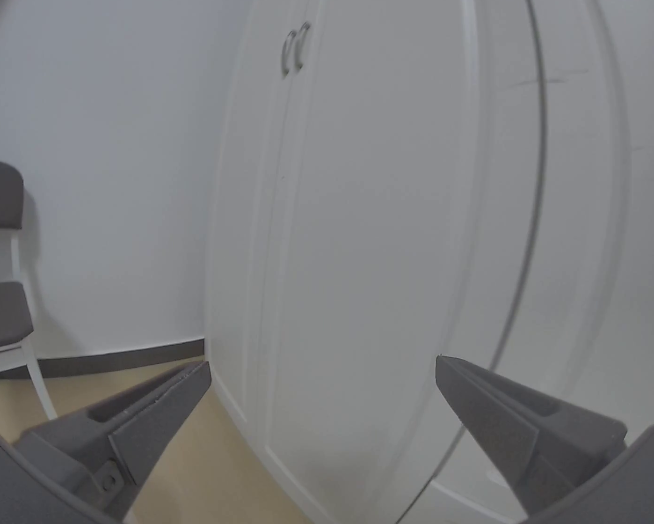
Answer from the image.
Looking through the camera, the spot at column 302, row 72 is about 36.5 cm away.
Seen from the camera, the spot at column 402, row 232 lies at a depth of 25.9 cm.
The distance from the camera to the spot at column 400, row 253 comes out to 26.2 cm.
